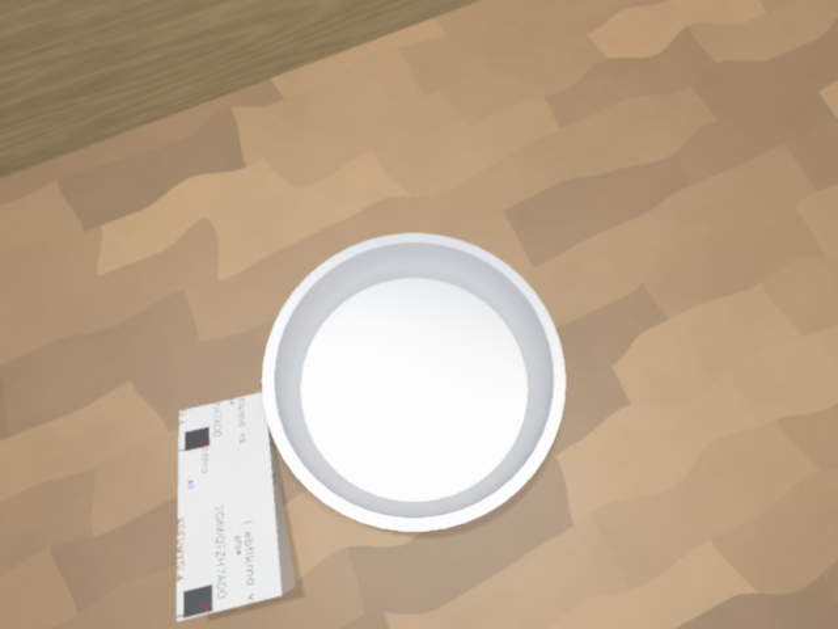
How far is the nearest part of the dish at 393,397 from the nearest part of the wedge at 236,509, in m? 0.010 m
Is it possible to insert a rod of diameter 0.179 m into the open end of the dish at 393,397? no
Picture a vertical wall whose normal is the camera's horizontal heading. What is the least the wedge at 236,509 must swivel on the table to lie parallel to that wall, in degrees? 77 deg
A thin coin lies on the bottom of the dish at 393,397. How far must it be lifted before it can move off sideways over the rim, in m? 0.027 m
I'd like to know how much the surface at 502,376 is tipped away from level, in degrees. 0 deg
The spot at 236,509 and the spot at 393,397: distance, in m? 0.085 m
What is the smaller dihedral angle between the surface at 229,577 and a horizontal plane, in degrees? 19 deg
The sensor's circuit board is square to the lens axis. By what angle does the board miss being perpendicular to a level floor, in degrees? 72 deg
